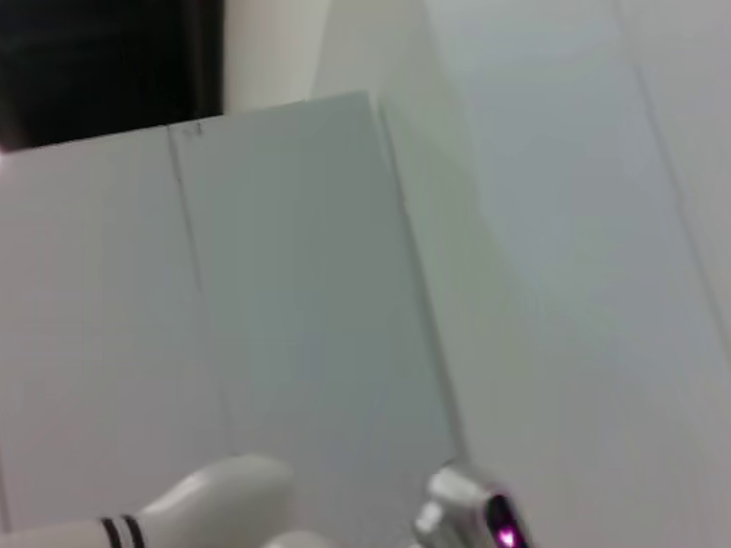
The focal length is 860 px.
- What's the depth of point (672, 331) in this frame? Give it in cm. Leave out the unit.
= 72.9
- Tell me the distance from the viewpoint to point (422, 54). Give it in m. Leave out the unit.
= 1.226
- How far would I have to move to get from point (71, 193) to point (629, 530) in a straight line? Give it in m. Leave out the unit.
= 1.036
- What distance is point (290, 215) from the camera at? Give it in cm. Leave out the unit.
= 146.2
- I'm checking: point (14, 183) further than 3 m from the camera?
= no
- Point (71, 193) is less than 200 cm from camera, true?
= yes
